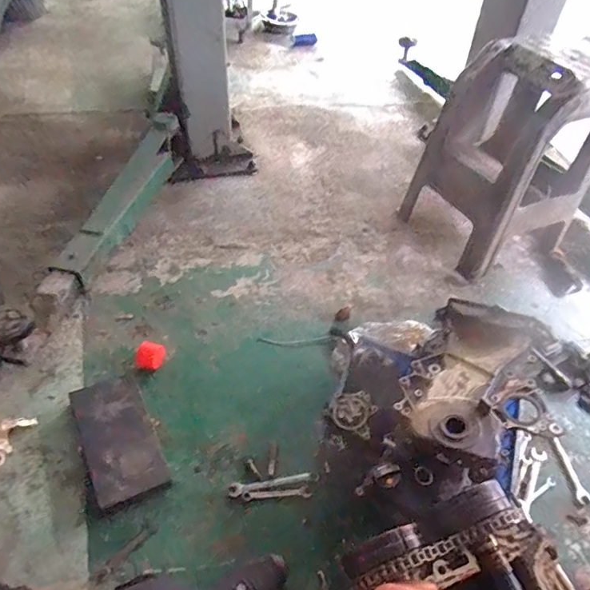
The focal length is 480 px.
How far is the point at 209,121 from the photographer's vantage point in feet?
5.99

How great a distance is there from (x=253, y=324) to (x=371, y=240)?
55.4 centimetres

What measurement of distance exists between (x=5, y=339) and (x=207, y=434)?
0.58 metres

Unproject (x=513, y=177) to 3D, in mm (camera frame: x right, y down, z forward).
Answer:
(626, -336, 1352)

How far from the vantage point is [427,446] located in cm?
91.1

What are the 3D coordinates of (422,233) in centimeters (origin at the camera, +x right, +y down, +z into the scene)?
(44.8, -21.3, 166.1)

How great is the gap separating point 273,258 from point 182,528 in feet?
2.83

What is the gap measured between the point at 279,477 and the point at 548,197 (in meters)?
1.20

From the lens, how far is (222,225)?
167.6cm

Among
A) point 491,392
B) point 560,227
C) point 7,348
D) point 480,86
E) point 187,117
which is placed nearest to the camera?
point 491,392

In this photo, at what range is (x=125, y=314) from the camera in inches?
54.85

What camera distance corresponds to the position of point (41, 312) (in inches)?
51.91

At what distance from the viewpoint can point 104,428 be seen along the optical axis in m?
1.10

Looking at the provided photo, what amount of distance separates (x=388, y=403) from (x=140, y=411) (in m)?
0.60

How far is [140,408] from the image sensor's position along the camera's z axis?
1160 millimetres

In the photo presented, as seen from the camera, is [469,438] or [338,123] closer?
[469,438]

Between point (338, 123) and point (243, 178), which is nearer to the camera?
point (243, 178)

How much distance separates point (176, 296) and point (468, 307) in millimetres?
845

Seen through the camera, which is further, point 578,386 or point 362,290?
point 362,290

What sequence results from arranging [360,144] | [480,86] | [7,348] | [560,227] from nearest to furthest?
[7,348], [480,86], [560,227], [360,144]

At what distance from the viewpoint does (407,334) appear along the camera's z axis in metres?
1.27

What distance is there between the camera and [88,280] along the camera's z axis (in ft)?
4.67

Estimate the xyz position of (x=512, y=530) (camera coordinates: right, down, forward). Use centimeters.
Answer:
(22.4, 24.2, 46.7)
